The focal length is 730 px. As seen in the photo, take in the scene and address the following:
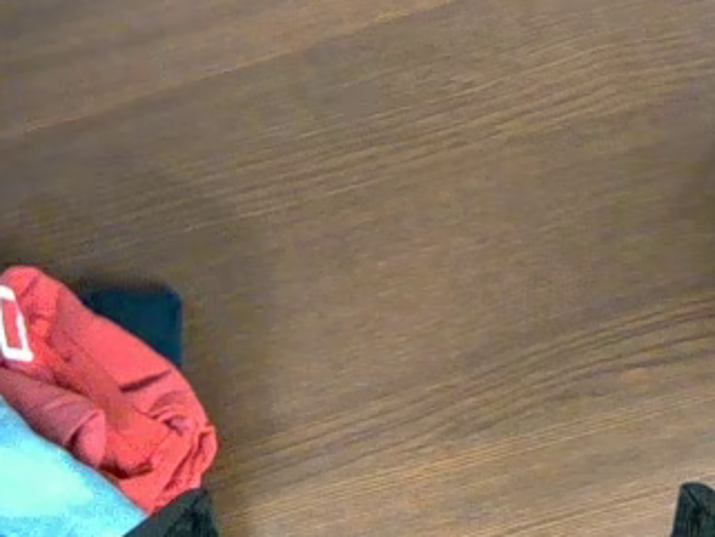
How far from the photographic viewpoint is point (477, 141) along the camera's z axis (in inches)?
18.11

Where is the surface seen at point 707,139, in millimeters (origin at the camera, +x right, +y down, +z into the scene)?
(219, -81, 429)

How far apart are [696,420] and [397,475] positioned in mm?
182

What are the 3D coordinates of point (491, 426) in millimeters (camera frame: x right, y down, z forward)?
(81, 96, 431)

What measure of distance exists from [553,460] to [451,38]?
0.909ft

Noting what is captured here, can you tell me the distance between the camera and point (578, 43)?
45.6 centimetres

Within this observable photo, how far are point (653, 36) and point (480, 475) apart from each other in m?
0.299

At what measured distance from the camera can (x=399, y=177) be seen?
46.7cm

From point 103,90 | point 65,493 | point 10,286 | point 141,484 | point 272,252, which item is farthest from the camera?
point 103,90

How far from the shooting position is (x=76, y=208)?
51.1cm

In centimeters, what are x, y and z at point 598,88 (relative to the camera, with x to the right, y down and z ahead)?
(15.5, -11.6, 44.9)

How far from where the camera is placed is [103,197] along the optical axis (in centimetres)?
50.8

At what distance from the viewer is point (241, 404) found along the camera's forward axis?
46.6 centimetres

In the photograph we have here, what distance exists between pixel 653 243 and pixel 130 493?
12.87 inches

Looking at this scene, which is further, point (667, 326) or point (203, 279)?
point (203, 279)

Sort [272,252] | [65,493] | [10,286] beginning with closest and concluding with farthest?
[65,493], [10,286], [272,252]

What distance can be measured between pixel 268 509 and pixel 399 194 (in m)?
0.211

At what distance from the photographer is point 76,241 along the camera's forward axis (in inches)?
19.94

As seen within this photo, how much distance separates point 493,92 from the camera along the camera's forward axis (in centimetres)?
46.3

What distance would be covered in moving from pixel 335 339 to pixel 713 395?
23.3cm

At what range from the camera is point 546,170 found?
0.448 meters

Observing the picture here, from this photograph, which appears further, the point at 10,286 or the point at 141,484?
the point at 10,286

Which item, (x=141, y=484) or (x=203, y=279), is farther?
(x=203, y=279)
